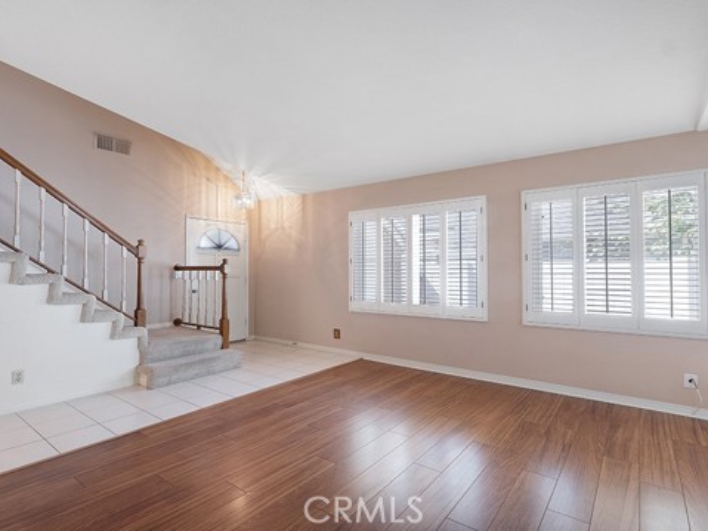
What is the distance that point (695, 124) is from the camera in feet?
11.4

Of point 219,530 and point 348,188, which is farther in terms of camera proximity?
point 348,188

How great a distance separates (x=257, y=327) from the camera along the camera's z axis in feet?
21.8

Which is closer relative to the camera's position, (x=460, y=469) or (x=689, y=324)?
(x=460, y=469)

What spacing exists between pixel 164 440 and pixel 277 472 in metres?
0.98

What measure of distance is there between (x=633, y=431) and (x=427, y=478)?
190cm

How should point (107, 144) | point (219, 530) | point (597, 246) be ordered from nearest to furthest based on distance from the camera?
point (219, 530) < point (597, 246) < point (107, 144)

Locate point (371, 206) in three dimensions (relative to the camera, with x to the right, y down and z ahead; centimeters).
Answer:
(22, -84, 545)

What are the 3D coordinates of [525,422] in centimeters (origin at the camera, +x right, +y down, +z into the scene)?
(140, 129, 330)

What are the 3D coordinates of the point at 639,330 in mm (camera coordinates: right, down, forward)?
(2583, 595, 3744)

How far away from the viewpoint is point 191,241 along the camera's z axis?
5.74 metres

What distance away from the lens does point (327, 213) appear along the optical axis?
5.86 metres

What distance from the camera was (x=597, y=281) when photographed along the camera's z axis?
3.94 meters

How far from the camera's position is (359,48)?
2.79 metres

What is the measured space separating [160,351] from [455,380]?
10.9ft

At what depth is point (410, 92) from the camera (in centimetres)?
331

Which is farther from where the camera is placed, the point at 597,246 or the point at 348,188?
the point at 348,188

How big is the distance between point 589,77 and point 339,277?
3740 mm

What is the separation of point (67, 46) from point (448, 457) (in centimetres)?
448

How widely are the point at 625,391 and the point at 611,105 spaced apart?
8.38 feet

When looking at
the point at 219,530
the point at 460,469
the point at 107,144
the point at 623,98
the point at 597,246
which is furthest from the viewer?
the point at 107,144

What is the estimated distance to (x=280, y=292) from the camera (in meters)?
6.34

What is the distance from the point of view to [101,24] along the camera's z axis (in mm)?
2819
